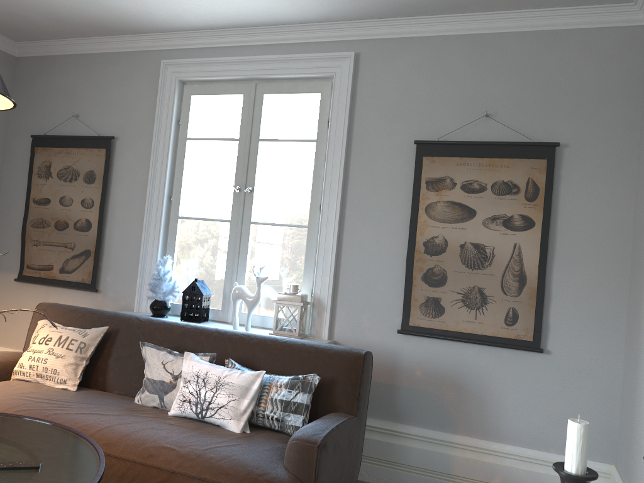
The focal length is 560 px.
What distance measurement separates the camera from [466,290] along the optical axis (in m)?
3.12

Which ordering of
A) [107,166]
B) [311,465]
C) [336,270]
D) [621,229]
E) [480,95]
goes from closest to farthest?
[311,465] → [621,229] → [480,95] → [336,270] → [107,166]

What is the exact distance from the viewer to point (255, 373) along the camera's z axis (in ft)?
8.68

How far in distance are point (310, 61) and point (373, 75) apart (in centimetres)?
43

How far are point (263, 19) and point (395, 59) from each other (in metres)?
0.88

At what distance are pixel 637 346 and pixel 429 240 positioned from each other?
3.80 feet

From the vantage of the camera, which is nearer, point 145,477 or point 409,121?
point 145,477

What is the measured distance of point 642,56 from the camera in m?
2.94

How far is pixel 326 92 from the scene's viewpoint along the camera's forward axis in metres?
3.59

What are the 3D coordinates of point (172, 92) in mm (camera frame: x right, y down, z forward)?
(-1053, -1023, 3930)

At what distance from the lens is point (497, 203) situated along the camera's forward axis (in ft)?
10.2

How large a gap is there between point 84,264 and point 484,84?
299 cm

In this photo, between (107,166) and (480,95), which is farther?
(107,166)

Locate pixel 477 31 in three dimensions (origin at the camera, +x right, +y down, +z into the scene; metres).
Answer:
(0.90, -1.20, 3.23)

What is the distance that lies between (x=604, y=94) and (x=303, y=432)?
2344mm

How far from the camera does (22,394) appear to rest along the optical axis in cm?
280

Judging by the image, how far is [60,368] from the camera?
3.02 m

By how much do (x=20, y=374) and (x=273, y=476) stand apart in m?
1.77

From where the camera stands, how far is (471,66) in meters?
3.24

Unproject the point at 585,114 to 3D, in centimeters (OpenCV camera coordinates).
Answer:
(143, -67, 301)

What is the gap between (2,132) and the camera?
442 centimetres

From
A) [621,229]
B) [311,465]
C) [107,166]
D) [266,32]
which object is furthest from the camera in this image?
[107,166]

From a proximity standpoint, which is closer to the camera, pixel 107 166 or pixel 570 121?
pixel 570 121
